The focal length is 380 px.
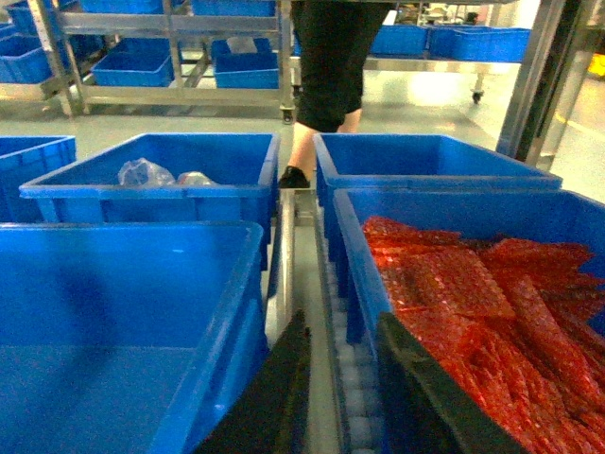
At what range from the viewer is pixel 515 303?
427 mm

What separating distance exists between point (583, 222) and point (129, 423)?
0.616 meters

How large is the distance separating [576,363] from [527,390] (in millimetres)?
53

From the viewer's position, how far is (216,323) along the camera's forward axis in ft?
0.810

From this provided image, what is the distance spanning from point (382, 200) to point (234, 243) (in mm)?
247

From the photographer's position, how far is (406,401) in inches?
3.00

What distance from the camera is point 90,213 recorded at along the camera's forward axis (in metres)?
0.544

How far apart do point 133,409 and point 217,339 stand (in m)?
0.232

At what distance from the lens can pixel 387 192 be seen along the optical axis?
539 millimetres

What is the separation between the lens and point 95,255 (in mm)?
401

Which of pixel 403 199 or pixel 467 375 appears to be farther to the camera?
pixel 403 199

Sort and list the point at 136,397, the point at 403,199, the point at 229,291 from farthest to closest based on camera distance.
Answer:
the point at 403,199 → the point at 136,397 → the point at 229,291

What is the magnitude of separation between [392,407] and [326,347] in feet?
1.562

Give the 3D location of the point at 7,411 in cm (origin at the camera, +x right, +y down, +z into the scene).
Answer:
(-31.3, 18.4, 38.9)

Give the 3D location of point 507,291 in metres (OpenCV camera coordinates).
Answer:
(0.233, 0.068, 0.445)

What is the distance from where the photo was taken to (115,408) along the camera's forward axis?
1.273ft

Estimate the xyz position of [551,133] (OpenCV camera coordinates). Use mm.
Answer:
(507, -211, 790)

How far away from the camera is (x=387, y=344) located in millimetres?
86

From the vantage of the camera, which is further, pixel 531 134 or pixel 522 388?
pixel 531 134

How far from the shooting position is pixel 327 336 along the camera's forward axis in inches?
22.19

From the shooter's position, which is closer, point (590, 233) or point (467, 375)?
point (467, 375)

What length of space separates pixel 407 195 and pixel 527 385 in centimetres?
29.3

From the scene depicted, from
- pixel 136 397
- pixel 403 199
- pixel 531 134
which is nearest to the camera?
pixel 136 397
